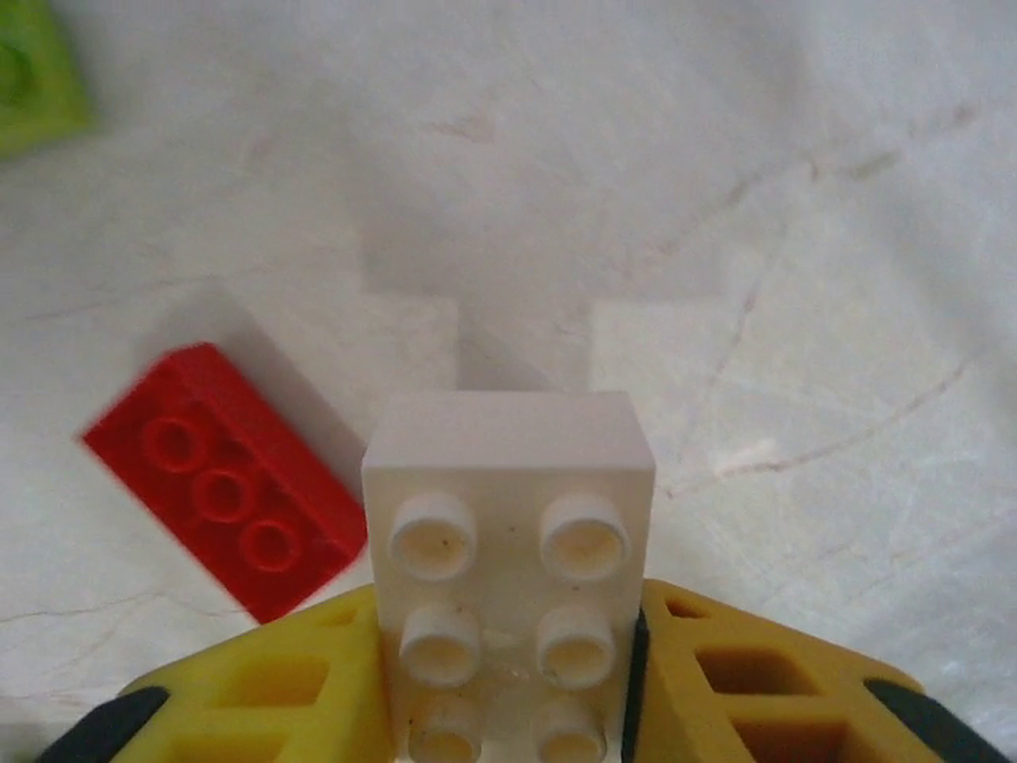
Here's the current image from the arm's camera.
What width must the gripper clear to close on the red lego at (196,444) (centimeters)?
About 3.6 cm across.
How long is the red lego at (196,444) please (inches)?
Roughly 2.5 in at its longest.
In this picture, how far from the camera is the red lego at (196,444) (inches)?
Around 5.6 in.
